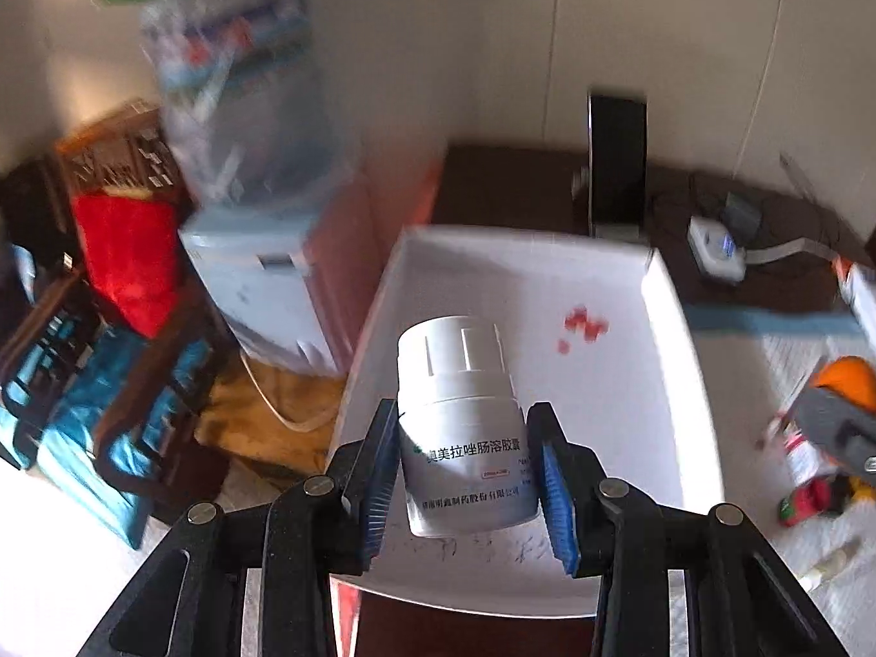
Query: Locate a white open box and estimate the distance from the camera (cm). (Use "skip" if it's out of view.)
Result: 675,350, 30 cm
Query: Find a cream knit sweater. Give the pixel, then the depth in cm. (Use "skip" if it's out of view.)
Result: skip
